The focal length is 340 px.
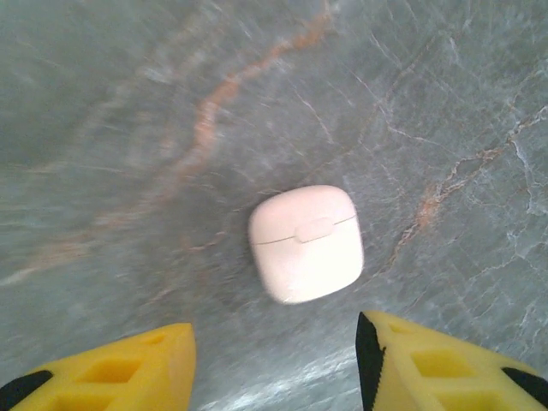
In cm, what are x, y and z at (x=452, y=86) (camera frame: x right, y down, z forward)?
(9.0, -5.9, 16.5)

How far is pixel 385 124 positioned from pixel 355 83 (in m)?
0.024

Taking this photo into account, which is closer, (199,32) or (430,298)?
(199,32)

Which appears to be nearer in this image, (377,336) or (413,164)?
(377,336)

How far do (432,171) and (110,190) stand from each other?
0.484 ft

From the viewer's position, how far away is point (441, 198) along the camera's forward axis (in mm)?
166

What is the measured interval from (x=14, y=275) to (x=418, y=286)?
0.177 m

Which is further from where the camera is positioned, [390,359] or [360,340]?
[360,340]

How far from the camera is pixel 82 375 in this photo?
6.4 cm

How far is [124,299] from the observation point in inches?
5.43

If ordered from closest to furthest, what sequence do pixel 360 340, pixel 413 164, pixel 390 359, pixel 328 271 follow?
1. pixel 390 359
2. pixel 360 340
3. pixel 328 271
4. pixel 413 164

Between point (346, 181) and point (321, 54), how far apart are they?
58 millimetres

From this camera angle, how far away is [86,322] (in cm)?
13.5

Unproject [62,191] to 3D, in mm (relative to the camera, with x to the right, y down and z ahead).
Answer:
(-82, -6, 131)

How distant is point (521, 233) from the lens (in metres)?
0.177

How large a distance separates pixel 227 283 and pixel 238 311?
0.044 feet

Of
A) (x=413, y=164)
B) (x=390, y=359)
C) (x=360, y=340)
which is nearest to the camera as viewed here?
(x=390, y=359)

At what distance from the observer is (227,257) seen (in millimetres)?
146

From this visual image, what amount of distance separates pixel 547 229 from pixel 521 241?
18mm

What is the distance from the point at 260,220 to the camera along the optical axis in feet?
0.429

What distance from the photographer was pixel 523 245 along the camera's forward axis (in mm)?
178

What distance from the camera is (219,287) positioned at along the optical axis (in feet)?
0.478

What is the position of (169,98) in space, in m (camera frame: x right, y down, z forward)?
(-0.041, -0.044, 0.138)
